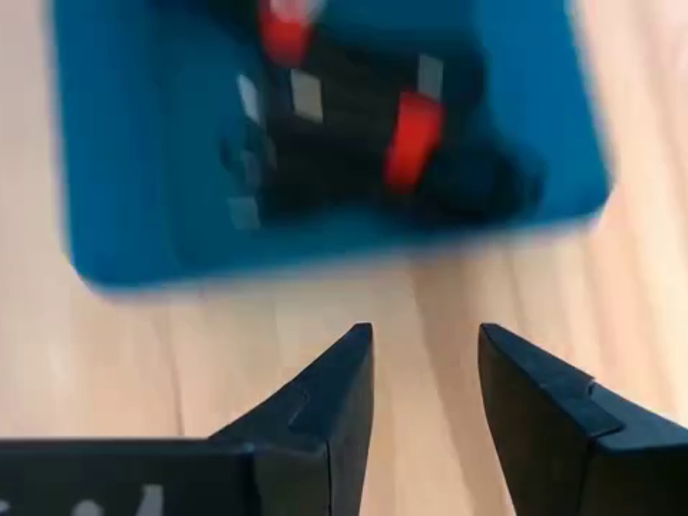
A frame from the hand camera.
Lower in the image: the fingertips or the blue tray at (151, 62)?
In the image, the fingertips appear lower than the blue tray at (151, 62).
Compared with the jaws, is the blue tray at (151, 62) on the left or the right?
It's left for the blue tray at (151, 62).
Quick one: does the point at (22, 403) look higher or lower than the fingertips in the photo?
The point at (22, 403) is lower in the photo.
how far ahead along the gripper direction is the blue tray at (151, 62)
That'd be 140 millimetres.
